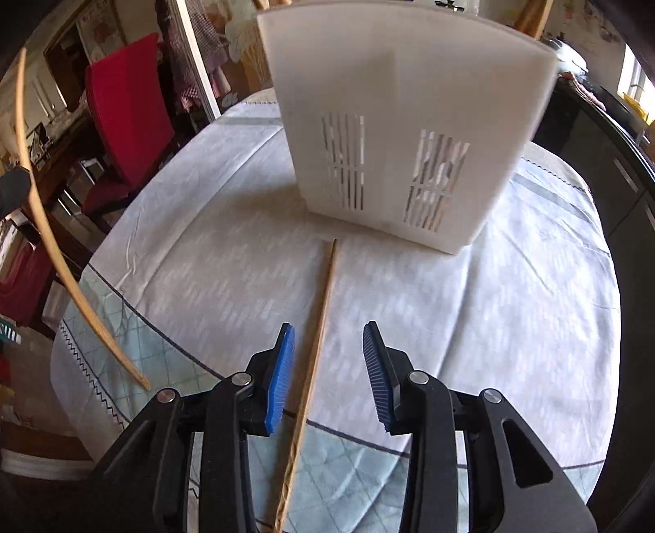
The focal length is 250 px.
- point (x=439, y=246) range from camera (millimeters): 170
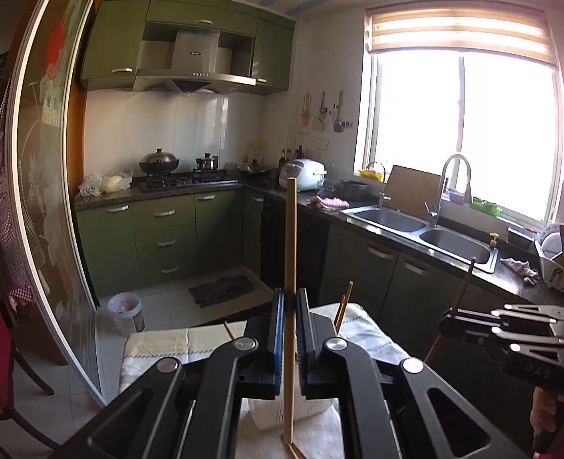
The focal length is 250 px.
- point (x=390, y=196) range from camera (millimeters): 1423
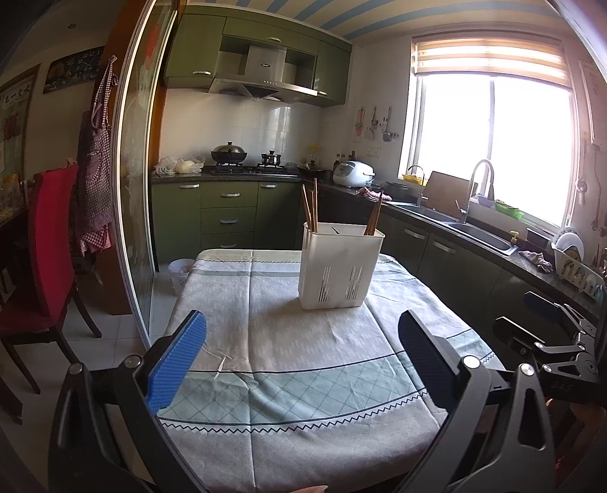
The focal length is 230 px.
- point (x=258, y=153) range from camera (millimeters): 2233
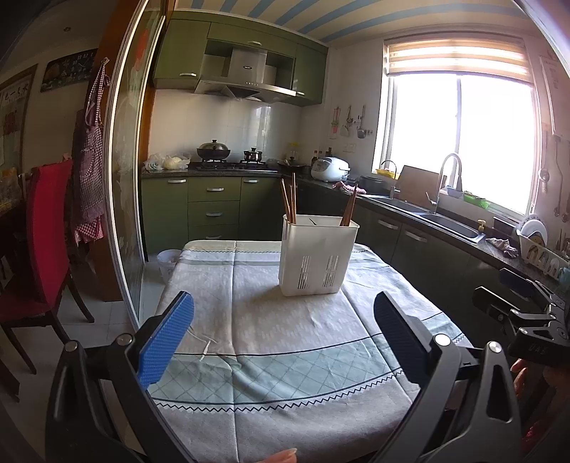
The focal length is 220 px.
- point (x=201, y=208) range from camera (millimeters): 1777
